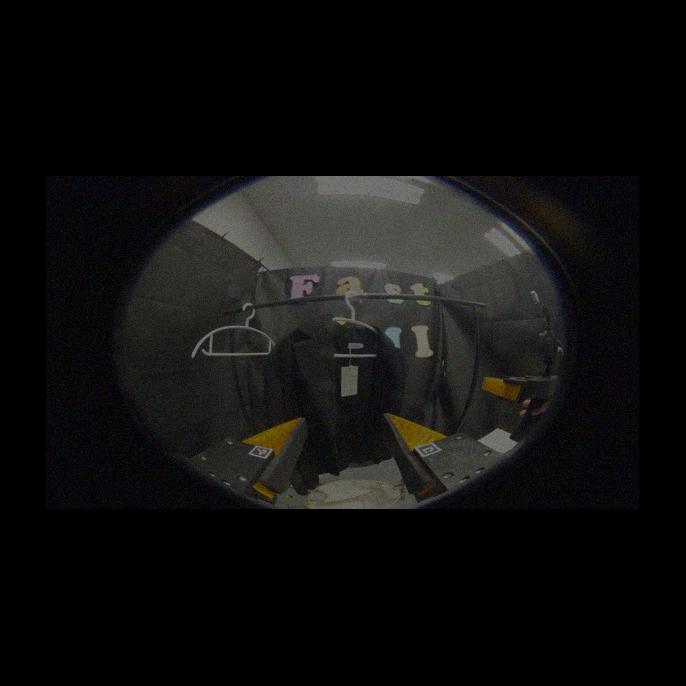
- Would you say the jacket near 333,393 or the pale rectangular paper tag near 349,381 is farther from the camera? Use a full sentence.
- Of the jacket near 333,393 and the pale rectangular paper tag near 349,381, the one farther from the camera is the pale rectangular paper tag.
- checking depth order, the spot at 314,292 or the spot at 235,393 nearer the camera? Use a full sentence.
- When the spot at 314,292 and the spot at 235,393 are compared by distance to the camera, the closer is the spot at 235,393.
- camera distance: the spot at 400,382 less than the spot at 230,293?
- Yes.
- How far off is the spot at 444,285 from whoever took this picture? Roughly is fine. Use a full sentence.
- The distance between the lens and the spot at 444,285 is 101 cm.
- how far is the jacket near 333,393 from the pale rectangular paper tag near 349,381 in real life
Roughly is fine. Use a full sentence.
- Between the pale rectangular paper tag near 349,381 and the jacket near 333,393, the distance is 14 cm.
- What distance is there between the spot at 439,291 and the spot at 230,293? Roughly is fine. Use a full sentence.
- Going straight from the spot at 439,291 to the spot at 230,293 covers 177 cm.
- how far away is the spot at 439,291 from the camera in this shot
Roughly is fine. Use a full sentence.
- Measured from the camera, the spot at 439,291 is 103 cm away.
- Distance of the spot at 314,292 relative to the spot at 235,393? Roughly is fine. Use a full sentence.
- The distance from the spot at 235,393 to the spot at 314,292 is 115 cm.
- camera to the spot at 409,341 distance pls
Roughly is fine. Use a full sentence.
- The camera sees the spot at 409,341 at a depth of 108 cm.
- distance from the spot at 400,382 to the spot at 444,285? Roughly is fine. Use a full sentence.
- The Euclidean distance from the spot at 400,382 to the spot at 444,285 measures 124 cm.
